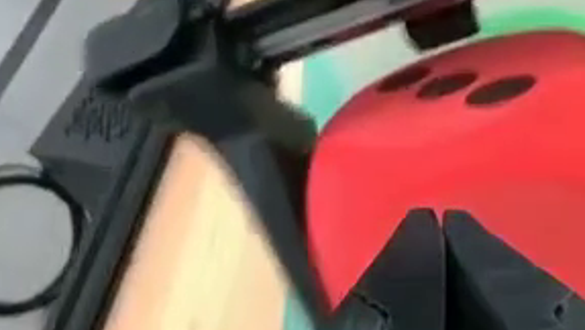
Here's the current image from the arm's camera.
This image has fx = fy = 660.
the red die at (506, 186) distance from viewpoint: 13.2 cm
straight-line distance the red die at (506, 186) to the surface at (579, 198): 1.5 cm
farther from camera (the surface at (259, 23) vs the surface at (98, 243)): the surface at (98, 243)
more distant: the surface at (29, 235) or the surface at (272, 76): the surface at (29, 235)
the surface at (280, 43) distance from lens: 18.7 cm
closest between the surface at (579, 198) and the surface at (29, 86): the surface at (579, 198)
